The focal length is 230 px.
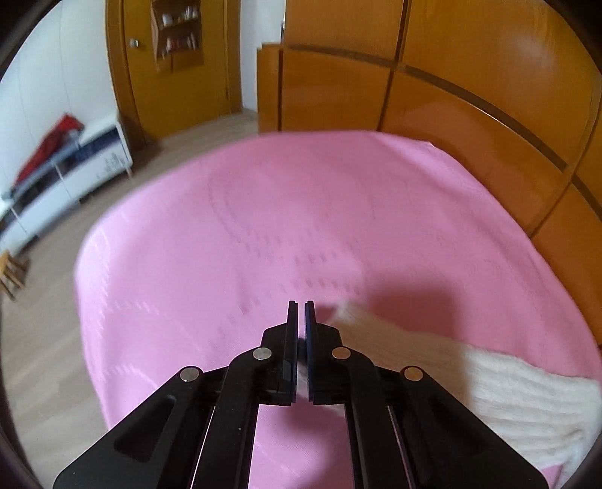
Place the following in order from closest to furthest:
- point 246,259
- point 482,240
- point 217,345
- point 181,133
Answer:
point 217,345 → point 246,259 → point 482,240 → point 181,133

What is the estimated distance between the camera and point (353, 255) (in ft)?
0.594

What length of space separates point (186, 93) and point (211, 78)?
23.5cm

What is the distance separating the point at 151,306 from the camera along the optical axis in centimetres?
13.9

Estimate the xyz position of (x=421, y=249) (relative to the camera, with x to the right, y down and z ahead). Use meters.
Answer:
(0.114, -0.003, 0.198)

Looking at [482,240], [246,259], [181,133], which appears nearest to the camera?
[246,259]

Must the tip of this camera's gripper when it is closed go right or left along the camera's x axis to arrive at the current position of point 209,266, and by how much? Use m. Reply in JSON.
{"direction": "left", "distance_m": 0.067}

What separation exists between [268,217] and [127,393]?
18.0cm

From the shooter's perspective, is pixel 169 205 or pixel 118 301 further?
pixel 169 205

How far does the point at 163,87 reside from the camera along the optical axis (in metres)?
1.148

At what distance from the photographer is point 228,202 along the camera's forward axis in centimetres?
19.5

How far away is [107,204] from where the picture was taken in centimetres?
98.5

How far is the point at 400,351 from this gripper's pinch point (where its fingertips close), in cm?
7.5

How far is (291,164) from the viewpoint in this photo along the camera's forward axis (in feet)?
0.780

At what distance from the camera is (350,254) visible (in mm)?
182

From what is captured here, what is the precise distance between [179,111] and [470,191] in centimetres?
192.6

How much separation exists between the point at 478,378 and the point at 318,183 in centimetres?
23.2

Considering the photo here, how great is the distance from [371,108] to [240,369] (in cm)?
54.6

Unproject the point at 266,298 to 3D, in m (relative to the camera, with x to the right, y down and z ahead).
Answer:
(-0.024, 0.031, 0.152)

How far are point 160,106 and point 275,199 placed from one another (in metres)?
1.803

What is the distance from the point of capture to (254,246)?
174 mm

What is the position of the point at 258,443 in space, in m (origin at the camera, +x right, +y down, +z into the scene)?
(-0.025, 0.112, 0.099)

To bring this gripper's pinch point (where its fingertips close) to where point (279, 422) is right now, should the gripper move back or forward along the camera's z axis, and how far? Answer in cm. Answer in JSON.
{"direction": "back", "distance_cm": 2.3}

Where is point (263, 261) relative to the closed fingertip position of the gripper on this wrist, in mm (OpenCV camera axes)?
(-28, -27, 37)

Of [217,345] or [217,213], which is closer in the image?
[217,345]

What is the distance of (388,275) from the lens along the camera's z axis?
0.574ft
